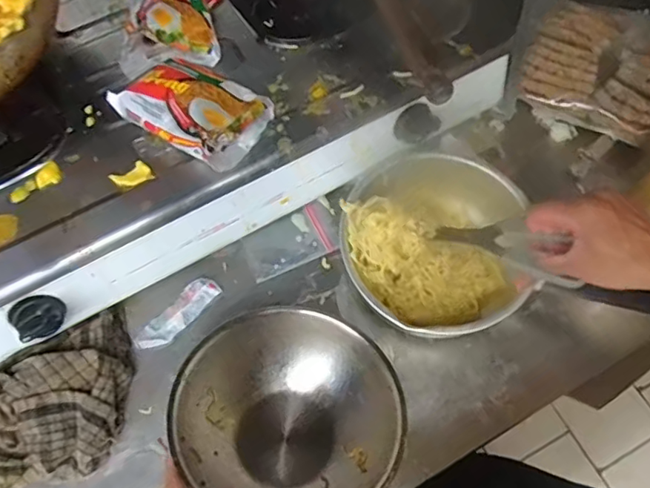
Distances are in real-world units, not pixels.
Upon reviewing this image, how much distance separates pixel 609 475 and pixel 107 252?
3.929ft

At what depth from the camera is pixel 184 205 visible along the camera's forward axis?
0.510 meters

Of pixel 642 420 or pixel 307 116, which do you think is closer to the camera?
pixel 307 116

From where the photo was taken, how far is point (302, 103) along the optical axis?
548 mm

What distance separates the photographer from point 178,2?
22.14 inches

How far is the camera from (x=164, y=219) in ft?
1.674

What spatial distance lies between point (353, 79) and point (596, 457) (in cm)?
109.4

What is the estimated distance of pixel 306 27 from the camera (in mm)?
596

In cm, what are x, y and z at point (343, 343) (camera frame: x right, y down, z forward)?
(1.8, 9.5, 53.1)

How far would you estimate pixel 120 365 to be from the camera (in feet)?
1.758

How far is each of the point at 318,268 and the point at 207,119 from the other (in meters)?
0.201

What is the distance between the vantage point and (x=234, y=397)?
0.518 meters

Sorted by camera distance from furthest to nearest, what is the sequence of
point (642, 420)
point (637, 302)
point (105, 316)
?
point (642, 420) → point (105, 316) → point (637, 302)

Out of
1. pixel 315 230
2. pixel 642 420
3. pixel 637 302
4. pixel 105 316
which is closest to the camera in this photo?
pixel 637 302

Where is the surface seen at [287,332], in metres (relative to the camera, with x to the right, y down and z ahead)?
(-0.035, 0.084, 0.529)

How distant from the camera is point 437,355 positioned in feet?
1.826

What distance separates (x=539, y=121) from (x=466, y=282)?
0.233 m

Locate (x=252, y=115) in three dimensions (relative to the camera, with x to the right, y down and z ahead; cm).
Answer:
(-6.7, -11.8, 51.1)

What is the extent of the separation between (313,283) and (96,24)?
0.362m

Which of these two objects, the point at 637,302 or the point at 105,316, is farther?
the point at 105,316

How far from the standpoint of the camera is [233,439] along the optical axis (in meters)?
0.506

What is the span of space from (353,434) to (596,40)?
20.30 inches

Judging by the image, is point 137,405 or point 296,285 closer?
point 137,405
